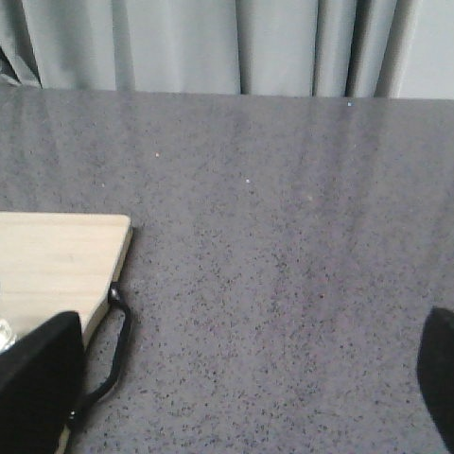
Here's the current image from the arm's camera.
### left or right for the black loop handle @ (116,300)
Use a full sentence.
In this image, the black loop handle @ (116,300) sits on the gripper's left.

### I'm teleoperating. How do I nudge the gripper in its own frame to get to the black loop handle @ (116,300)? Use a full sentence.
In the gripper frame, the offset from the fingertips to the black loop handle @ (116,300) is 0.104 m to the left, 0.109 m down and 0.206 m forward.

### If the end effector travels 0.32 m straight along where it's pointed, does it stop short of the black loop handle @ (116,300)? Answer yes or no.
No

